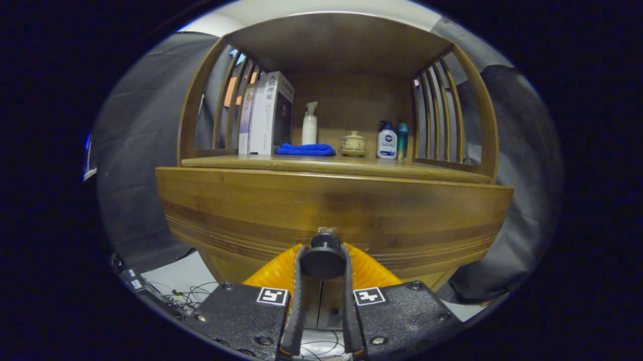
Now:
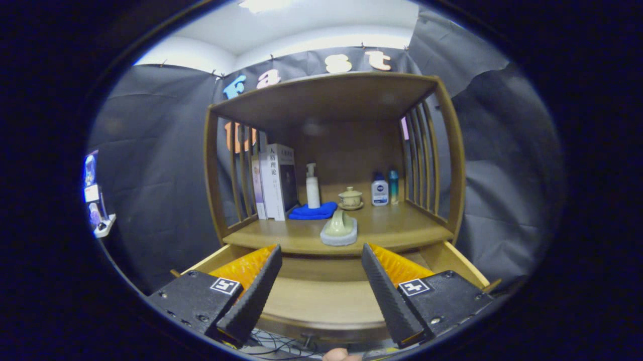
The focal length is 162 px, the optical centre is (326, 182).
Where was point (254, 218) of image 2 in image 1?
[232, 151]
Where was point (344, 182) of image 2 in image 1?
[346, 129]
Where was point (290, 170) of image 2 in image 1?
[287, 106]
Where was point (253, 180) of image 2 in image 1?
[243, 108]
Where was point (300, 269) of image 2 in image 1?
hidden
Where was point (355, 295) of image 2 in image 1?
hidden
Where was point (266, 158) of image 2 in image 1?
[265, 84]
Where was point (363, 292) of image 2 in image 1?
hidden
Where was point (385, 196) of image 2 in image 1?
[393, 149]
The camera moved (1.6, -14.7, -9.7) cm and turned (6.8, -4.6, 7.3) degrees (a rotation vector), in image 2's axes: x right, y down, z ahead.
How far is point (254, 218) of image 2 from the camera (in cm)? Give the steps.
In image 1: (232, 151)
Lens distortion: too large to triangulate
Depth by eye ≈ 47.8 cm
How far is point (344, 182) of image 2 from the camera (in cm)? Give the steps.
In image 1: (346, 129)
Lens distortion: too large to triangulate
Depth by eye ≈ 60.7 cm
